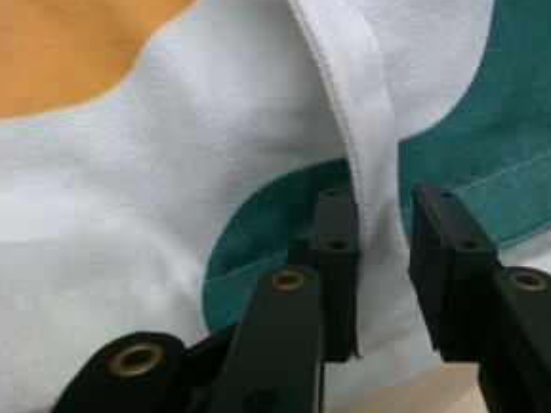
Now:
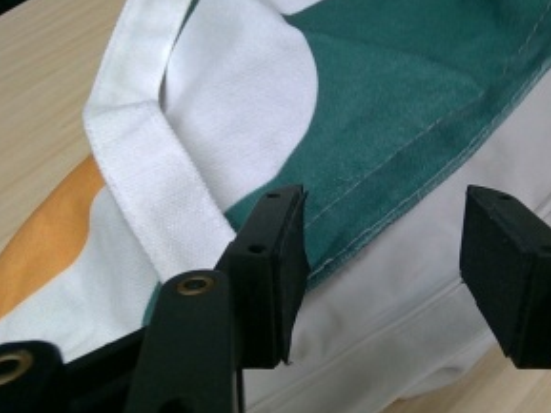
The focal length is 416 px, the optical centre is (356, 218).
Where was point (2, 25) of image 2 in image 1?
out of view
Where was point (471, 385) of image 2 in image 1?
hidden
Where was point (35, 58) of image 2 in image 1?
out of view
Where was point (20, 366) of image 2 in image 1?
on the gripper
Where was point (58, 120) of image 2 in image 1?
out of view
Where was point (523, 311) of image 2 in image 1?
on the gripper
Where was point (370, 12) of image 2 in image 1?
out of view
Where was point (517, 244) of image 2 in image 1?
on the gripper
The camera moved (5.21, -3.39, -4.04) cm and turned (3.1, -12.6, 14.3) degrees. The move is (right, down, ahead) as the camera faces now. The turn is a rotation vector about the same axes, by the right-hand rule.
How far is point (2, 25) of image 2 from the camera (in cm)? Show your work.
Match in image 1: out of view, so can't triangulate
Depth ≈ 35.3 cm
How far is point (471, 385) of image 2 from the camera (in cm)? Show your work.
Match in image 1: hidden, so can't triangulate
Depth ≈ 17.5 cm
